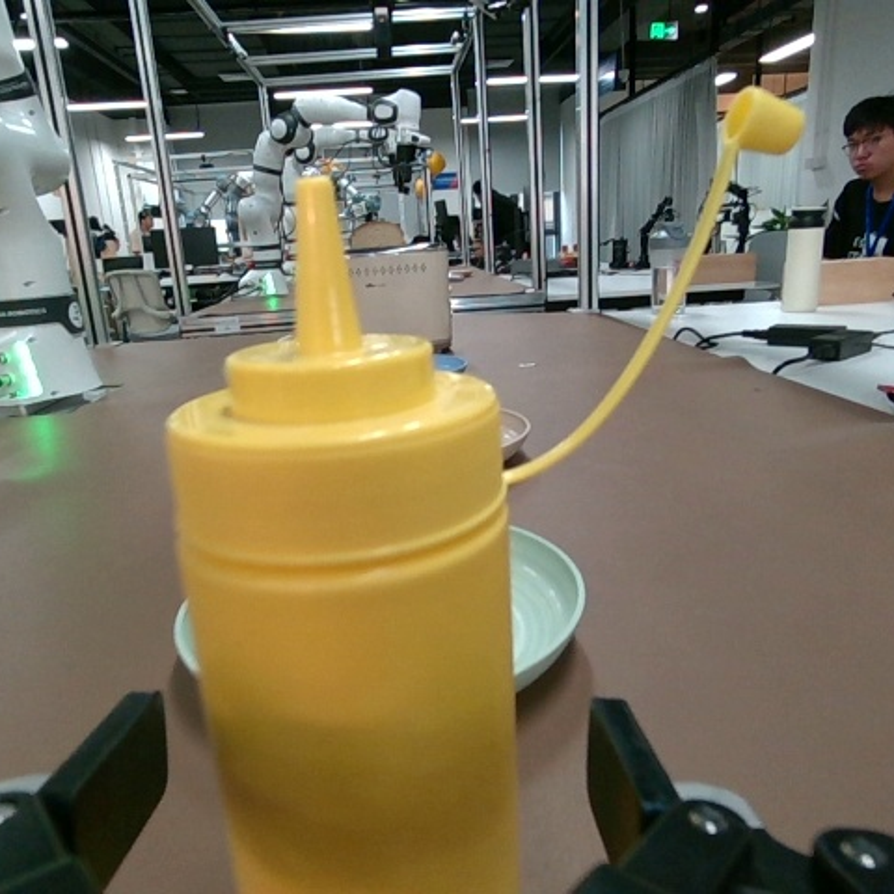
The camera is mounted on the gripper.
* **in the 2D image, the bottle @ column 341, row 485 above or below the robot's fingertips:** Above.
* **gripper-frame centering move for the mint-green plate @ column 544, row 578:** 73 millimetres right, 34 millimetres down.
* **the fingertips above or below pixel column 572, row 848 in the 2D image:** Above.
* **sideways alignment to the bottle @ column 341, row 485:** 3 millimetres left.
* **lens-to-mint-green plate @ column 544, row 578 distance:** 384 millimetres.
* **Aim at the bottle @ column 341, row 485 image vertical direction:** Up.
